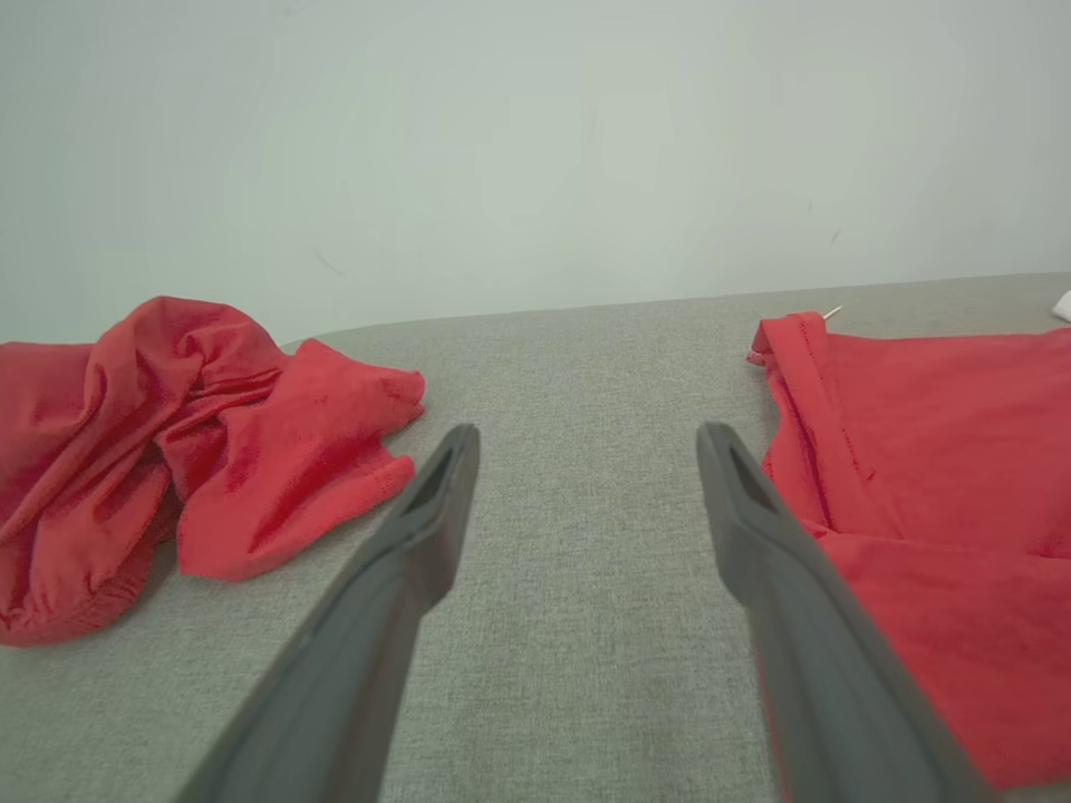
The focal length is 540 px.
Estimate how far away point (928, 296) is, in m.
0.41
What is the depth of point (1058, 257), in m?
0.62
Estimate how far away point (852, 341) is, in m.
0.32
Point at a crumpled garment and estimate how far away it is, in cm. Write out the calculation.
Position in the image: (146, 456)
Edges: (120, 322), (209, 577)
Apparent size = √((209 − 120)² + (577 − 322)²) = 270 px
Real size ≈ 11.9 cm
Depth = focal length × real size ÷ apparent size = 540 × 11.9 ÷ 270 = 23.8 cm
